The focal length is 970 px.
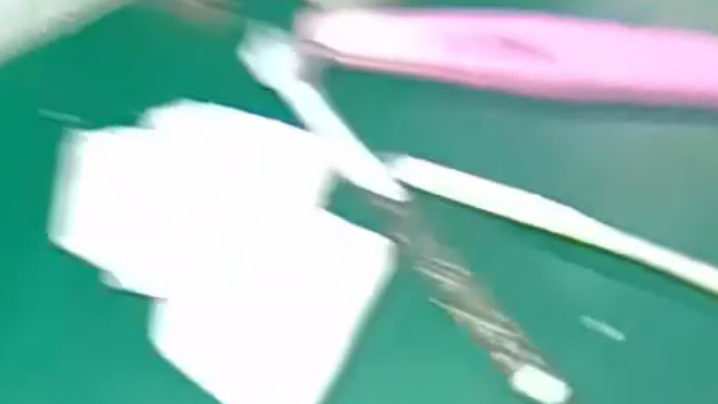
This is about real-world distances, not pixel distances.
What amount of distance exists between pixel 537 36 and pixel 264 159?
0.121 meters

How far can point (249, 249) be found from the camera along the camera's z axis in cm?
35.7

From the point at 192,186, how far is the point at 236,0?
0.092m

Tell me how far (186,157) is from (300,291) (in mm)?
70

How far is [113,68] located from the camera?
1.380 feet

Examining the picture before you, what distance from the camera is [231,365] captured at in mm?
340

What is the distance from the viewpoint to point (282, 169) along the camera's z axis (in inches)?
14.68

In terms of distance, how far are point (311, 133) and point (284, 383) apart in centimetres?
10.3

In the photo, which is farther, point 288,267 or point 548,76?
point 548,76

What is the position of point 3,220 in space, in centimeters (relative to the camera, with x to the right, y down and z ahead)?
(-14.4, 0.8, 40.5)

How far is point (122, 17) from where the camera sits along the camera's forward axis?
425 mm

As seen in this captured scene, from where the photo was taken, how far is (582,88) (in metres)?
0.395

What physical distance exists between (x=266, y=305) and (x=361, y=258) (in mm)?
38

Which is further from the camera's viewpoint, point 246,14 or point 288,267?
point 246,14

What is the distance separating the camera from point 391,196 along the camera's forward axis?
36.4 cm

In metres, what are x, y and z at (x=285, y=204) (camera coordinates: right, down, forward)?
(-0.027, 0.001, 0.365)

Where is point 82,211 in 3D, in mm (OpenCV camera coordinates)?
(-99, 4, 355)

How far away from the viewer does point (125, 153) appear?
369 millimetres

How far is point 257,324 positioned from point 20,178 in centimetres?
13.5

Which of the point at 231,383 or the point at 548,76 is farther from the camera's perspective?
the point at 548,76

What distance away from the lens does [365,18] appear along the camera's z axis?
15.82 inches
